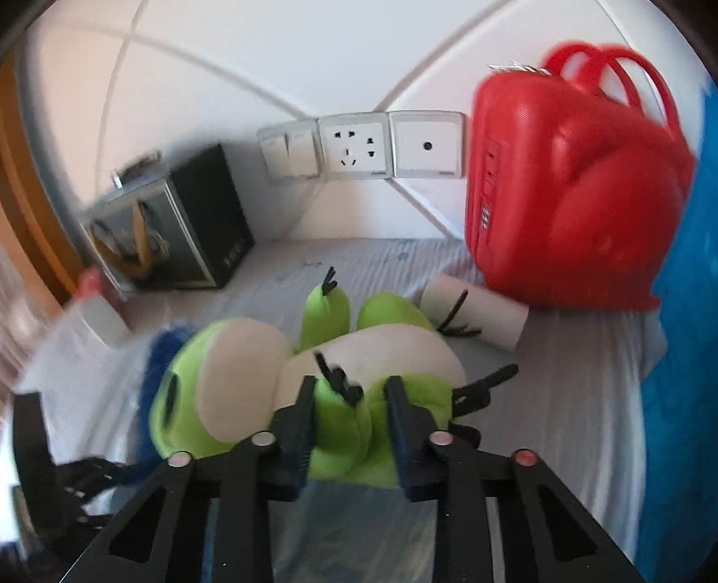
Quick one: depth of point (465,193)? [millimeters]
328mm
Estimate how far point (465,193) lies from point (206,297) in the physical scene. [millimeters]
368mm
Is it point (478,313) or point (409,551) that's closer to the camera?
point (409,551)
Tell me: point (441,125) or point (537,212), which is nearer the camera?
point (537,212)
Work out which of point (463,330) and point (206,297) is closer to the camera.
point (463,330)
